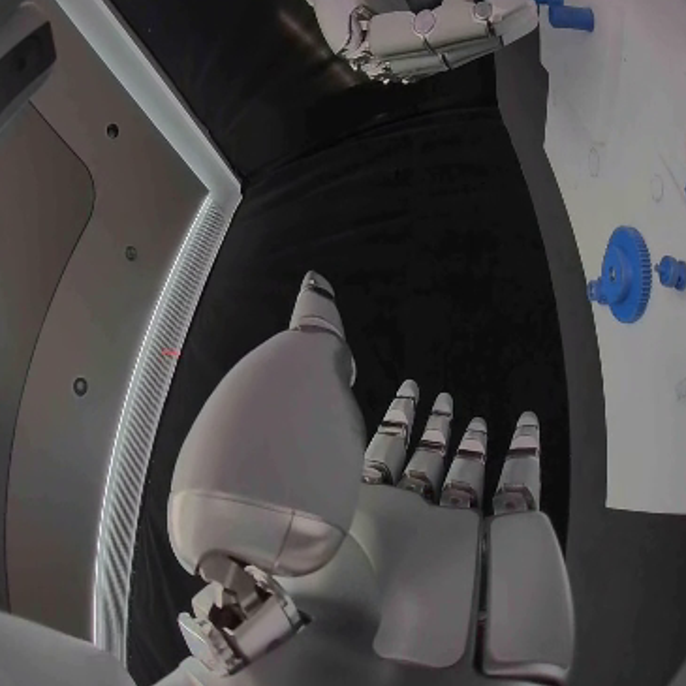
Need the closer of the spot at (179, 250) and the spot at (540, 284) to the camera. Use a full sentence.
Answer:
Between the spot at (179, 250) and the spot at (540, 284), the one closer to the camera is the spot at (540, 284).
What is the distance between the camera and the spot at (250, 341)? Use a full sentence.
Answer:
Measured from the camera, the spot at (250, 341) is 0.948 meters away.
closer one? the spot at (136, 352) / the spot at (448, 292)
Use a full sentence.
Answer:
When the spot at (136, 352) and the spot at (448, 292) are compared by distance to the camera, the closer is the spot at (448, 292).
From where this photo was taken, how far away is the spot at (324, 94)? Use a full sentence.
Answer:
The distance between the camera and the spot at (324, 94) comes out to 1.011 meters.
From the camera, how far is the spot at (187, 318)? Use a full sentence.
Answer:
Along the camera's viewing axis, the spot at (187, 318) is 1.296 meters out.
